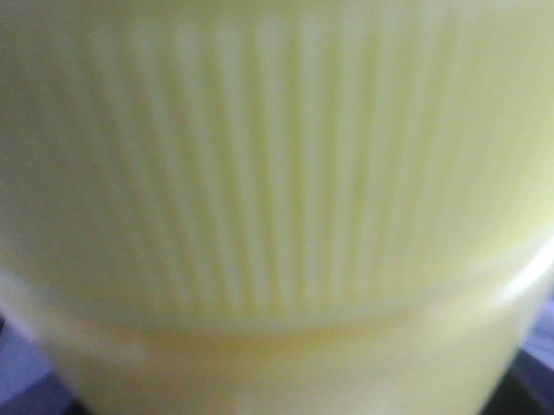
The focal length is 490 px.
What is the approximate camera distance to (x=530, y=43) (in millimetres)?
66

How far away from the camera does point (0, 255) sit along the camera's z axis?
0.223 feet

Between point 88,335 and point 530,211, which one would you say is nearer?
point 88,335

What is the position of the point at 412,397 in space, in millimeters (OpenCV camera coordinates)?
(20, 28, 72)

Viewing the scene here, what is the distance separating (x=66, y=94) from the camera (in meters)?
0.053

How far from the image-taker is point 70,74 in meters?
0.052

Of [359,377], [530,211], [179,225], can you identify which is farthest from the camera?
[530,211]

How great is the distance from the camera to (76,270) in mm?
63

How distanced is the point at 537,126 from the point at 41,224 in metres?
0.087

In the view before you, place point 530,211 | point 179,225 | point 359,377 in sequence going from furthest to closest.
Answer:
1. point 530,211
2. point 359,377
3. point 179,225

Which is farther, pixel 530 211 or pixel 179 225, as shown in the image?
pixel 530 211

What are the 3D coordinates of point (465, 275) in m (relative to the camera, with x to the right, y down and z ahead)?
(0.036, 0.013, 0.092)

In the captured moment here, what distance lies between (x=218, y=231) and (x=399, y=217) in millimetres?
23

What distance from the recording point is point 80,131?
0.055 m

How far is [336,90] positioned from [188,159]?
0.018 meters

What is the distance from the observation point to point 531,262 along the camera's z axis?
0.164 meters

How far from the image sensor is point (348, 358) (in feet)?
0.211

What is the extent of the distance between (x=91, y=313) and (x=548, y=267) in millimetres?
167

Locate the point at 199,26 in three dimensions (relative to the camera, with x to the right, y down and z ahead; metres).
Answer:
(-0.008, -0.019, 0.051)

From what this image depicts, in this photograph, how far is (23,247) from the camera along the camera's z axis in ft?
0.211

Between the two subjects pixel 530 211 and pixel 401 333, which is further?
pixel 530 211

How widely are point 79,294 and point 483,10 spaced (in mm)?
61

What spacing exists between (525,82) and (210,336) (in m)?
0.060
